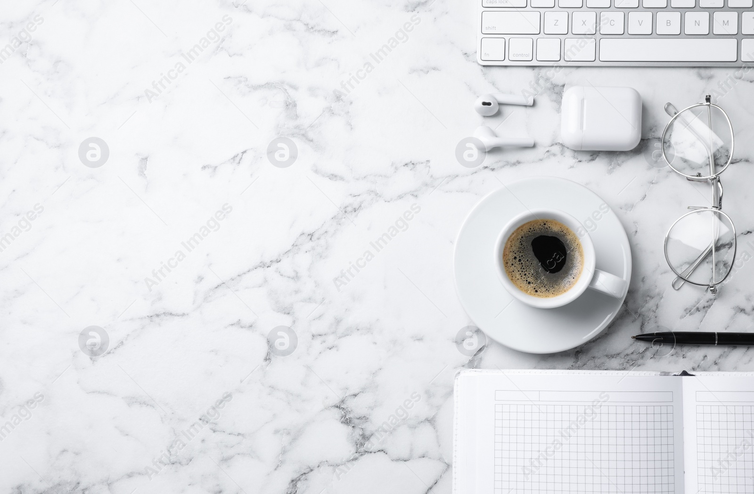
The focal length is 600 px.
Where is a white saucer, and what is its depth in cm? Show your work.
Pixel: (515, 312)
Opposite edges: (516, 349), (560, 178)
Size in pixels = √((560 - 516)² + (349 - 178)²) = 177 px
Actual size ≈ 11.7 cm
Distance from the camera = focal length × actual size / size in pixels = 600 × 11.7 / 177 = 39.7 cm
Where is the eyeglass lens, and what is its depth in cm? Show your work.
Pixel: (701, 247)
Opposite edges: (695, 283), (708, 209)
Size in pixels = √((708 - 695)² + (283 - 209)²) = 75 px
Actual size ≈ 5.0 cm
Distance from the camera = focal length × actual size / size in pixels = 600 × 5.0 / 75 = 40.0 cm
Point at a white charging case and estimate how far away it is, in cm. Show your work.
Pixel: (601, 119)
Opposite edges: (560, 119), (641, 119)
Size in pixels = 641 - 560 = 81 px
Actual size ≈ 5.4 cm
Distance from the camera = focal length × actual size / size in pixels = 600 × 5.4 / 81 = 40.0 cm
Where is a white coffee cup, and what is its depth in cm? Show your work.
Pixel: (586, 271)
Opposite edges: (497, 236), (624, 292)
Size in pixels = √((624 - 497)² + (292 - 236)²) = 139 px
Actual size ≈ 8.6 cm
Distance from the camera = focal length × actual size / size in pixels = 600 × 8.6 / 139 = 37.1 cm
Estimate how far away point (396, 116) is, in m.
0.42
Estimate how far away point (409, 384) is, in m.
0.41
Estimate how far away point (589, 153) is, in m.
0.41
